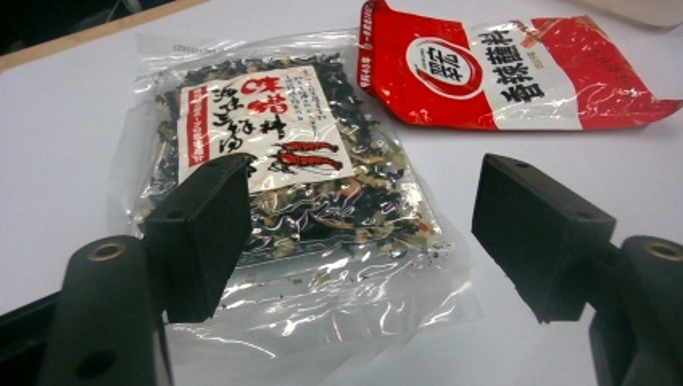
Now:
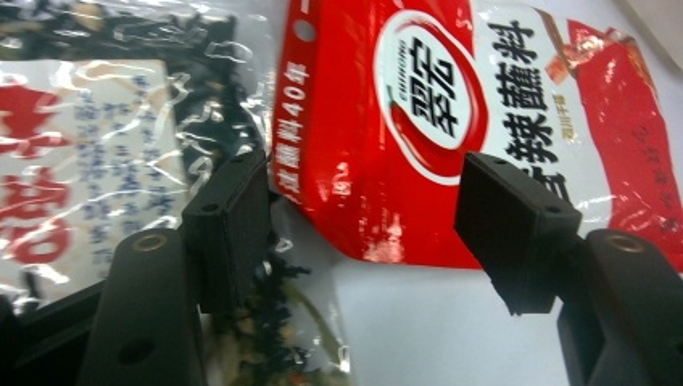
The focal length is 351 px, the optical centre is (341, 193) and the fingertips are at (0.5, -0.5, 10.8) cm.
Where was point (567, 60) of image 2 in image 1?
[535, 36]
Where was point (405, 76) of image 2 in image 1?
[425, 61]
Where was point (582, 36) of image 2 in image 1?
[543, 23]
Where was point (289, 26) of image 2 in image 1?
[360, 45]
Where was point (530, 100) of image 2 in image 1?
[511, 58]
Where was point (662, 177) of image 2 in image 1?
[615, 68]
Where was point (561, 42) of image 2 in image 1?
[529, 30]
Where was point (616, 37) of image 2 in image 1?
[568, 18]
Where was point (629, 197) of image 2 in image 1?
[589, 83]
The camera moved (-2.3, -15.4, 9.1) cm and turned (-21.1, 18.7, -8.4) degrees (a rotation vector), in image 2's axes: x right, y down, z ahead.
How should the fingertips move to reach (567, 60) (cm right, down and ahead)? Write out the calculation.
Same point in image 1: (535, 36)
Lens distortion: small
With the camera's turn undone = (535, 36) rotated by (21.1, -18.7, 8.4) degrees = (463, -90)
Disparity in y = -90 - 60 = -150 px
Pixels from centre = -90 - 193 = -283 px
Depth = (focal length · move down - pixels from centre · move ahead) / disparity = (351 · (-15.4) - (-283) · 9.1) / (-150) = (-5405.4 - (-2575.3)) / (-150) = -2830.1 / (-150) = 18.9 cm
Right of the camera ≈ 12.3 cm
Down from the camera ≈ -7.3 cm
Offset = (right, down, depth) - fingertips = (12.3, -7.3, 18.9) - (0.5, -0.5, 10.8) = (11.8, -6.8, 8.1) cm
Would closing now pinch that exact spot? no
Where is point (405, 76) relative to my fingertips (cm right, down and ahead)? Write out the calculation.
Same point in image 1: (425, 61)
Lens distortion: small
With the camera's turn undone = (425, 61) rotated by (21.1, -18.7, 8.4) degrees = (347, -101)
Disparity in y = -101 - 76 = -177 px
Pixels from centre = -101 - 193 = -294 px
Depth = (focal length · move down - pixels from centre · move ahead) / disparity = (351 · (-15.4) - (-294) · 9.1) / (-177) = (-5405.4 - (-2675.4)) / (-177) = -2730 / (-177) = 15.4 cm
Right of the camera = (x - centre x) · depth / focal length = (405 - 341) · 15.4 / 351 = 2.8 cm
Down from the camera = (y - centre y) · depth / focal length = (76 - 193) · 15.4 / 351 = -5.1 cm
Offset = (right, down, depth) - fingertips = (2.8, -5.1, 15.4) - (0.5, -0.5, 10.8) = (2.3, -4.6, 4.6) cm
Would closing now pinch that exact spot? no
